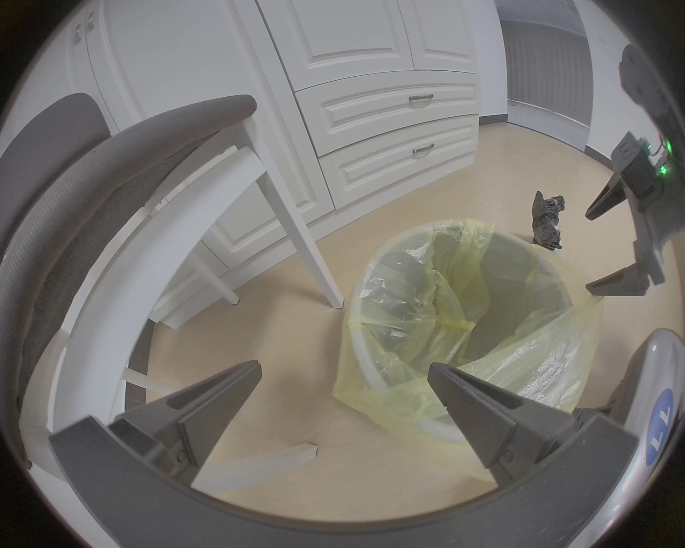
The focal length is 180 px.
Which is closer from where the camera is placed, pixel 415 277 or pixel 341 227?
pixel 415 277

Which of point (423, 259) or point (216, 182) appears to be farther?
point (423, 259)

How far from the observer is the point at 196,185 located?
0.382ft

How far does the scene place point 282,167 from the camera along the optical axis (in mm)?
436

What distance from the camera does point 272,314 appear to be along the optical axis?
50.5cm

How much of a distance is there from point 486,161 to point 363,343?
3.890 feet

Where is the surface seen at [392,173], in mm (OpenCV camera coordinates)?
(176, -357, 593)

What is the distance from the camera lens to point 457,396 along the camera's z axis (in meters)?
0.061

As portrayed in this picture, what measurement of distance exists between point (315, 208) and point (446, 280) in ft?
1.501

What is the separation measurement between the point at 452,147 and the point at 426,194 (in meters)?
0.260

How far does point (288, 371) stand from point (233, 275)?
0.379 meters

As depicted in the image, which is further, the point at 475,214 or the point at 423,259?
the point at 475,214

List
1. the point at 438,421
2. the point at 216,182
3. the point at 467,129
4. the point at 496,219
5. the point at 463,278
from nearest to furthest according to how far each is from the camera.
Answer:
the point at 438,421
the point at 216,182
the point at 463,278
the point at 496,219
the point at 467,129

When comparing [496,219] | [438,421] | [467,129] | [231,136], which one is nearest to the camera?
[438,421]

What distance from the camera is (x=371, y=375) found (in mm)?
136

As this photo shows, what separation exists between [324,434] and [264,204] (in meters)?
0.569

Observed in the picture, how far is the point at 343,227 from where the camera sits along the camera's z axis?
662mm

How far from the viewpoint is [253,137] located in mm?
170

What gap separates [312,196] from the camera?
1.737 ft

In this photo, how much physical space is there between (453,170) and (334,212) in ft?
2.058

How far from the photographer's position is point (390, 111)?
1.432 feet

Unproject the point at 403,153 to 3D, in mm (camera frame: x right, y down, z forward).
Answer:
(212, -420, 557)

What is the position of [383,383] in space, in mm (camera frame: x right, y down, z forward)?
(32, 84, 129)
